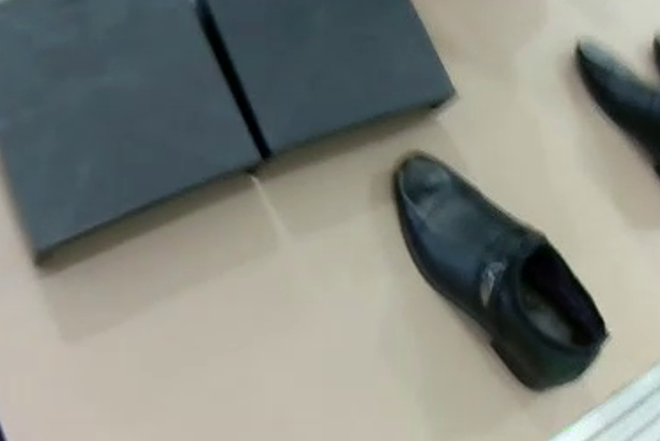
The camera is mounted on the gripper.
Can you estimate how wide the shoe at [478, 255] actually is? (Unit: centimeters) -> I'd estimate 9.8cm.
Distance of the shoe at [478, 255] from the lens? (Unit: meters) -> Depth: 0.567m.
